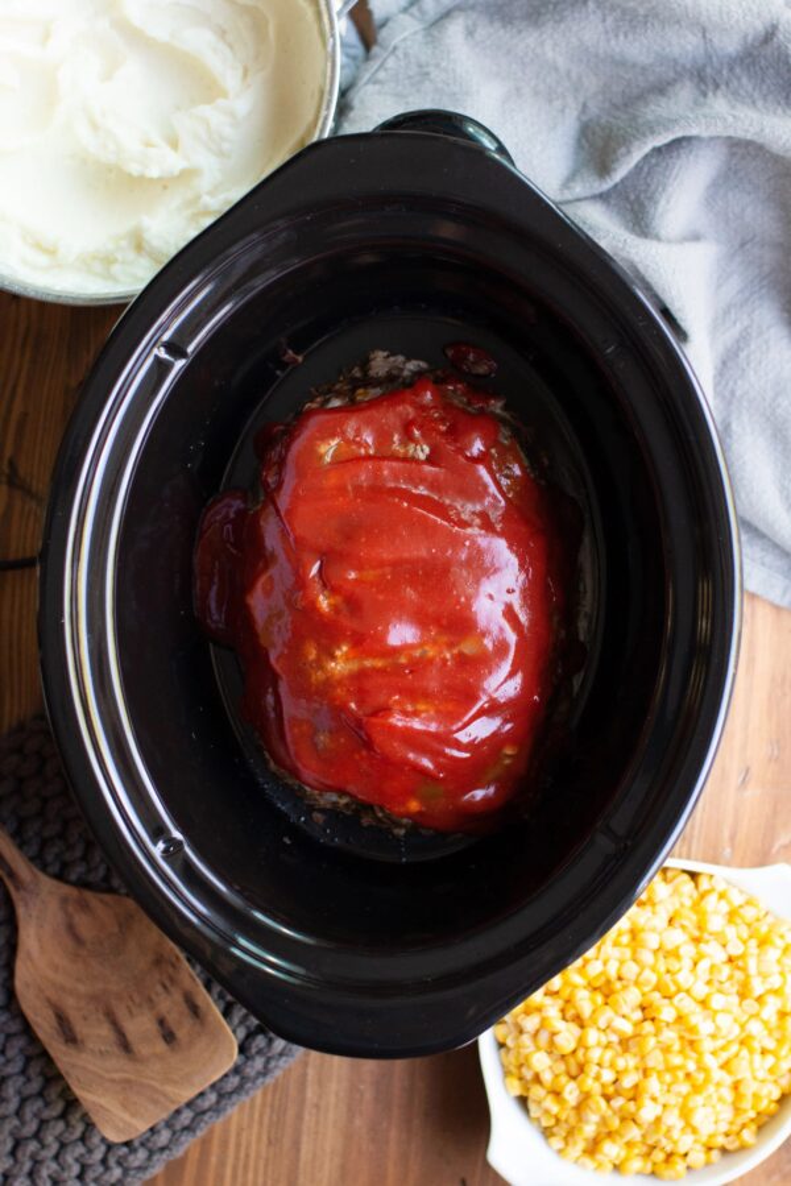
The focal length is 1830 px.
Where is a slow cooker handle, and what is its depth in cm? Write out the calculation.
Position in the image: (448, 128)
Edges: (385, 120), (513, 158)
Apparent size = sqrt((513 - 385)^2 + (158 - 120)^2) = 134 px
Actual size: about 5.2 cm
Depth = focal length * actual size / apparent size = 1830 * 5.2 / 134 = 71.0 cm
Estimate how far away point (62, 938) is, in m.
0.828
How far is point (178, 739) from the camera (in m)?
0.737
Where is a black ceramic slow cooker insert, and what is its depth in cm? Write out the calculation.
Position in the image: (172, 699)
Edges: (363, 1048), (409, 119)
Apparent size = sqrt((409 - 363)^2 + (1048 - 119)^2) = 930 px
Actual size: about 35.1 cm
Depth = focal length * actual size / apparent size = 1830 * 35.1 / 930 = 69.1 cm
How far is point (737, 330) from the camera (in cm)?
84.9
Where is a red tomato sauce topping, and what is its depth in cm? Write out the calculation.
Position in the image: (393, 604)
Edges: (365, 402), (429, 825)
Apparent size = sqrt((429 - 365)^2 + (825 - 402)^2) = 428 px
Actual size: about 16.5 cm
Depth = focal length * actual size / apparent size = 1830 * 16.5 / 428 = 70.5 cm
